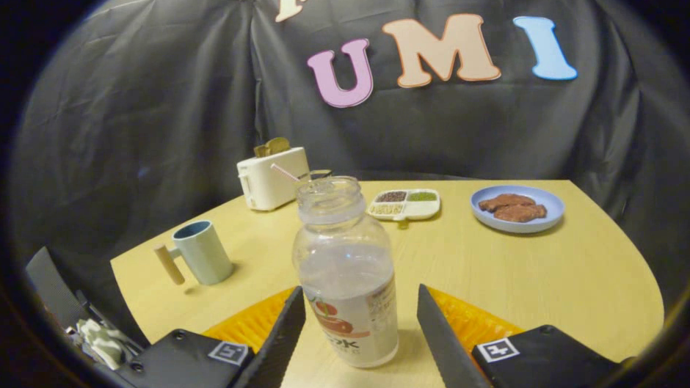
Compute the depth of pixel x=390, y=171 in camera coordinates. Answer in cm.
Pixel x=390, y=171 sits about 91.7cm away.
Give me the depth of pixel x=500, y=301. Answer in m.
0.226m or so.
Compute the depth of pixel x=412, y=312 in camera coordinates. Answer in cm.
Approximately 25.3cm.
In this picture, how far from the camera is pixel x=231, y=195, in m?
Estimated at 1.163m.
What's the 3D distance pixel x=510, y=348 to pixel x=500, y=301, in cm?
That's roughly 23.3cm.
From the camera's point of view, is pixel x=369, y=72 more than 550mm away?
yes
